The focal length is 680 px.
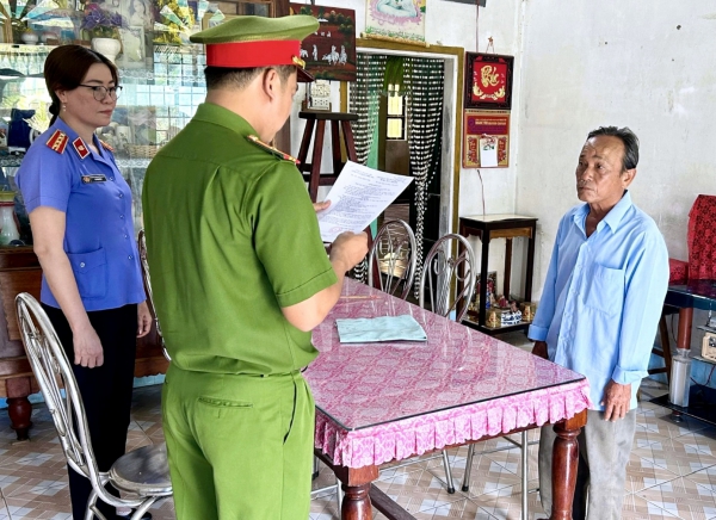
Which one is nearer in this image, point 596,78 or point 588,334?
point 588,334

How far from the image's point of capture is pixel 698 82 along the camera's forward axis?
13.0 feet

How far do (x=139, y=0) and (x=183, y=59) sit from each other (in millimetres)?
368

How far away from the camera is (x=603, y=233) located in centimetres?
203

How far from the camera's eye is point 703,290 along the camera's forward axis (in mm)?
3459

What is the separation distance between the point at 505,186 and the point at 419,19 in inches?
58.1

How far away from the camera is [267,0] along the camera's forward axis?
3756mm

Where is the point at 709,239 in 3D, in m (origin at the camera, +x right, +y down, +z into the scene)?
(1.93, -0.11, 3.72)

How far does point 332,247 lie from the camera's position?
1276 millimetres

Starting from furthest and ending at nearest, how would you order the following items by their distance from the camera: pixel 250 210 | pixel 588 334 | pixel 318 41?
pixel 318 41, pixel 588 334, pixel 250 210

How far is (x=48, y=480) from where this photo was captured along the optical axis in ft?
9.51

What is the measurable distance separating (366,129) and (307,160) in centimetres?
71

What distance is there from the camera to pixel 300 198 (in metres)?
1.13

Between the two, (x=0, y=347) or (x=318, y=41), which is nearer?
(x=0, y=347)

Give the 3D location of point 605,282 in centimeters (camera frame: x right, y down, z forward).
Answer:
(73, 6, 199)

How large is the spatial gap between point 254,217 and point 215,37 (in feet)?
1.04

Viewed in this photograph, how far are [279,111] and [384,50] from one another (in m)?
3.62

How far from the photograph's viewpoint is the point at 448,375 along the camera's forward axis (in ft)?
5.96

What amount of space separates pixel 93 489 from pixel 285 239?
3.58ft

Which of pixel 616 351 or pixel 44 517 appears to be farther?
pixel 44 517

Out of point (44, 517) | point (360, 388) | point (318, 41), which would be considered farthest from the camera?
point (318, 41)

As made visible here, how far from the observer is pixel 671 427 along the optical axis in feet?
11.4

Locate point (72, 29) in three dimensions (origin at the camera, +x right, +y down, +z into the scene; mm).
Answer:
(-1472, -1189, 3492)
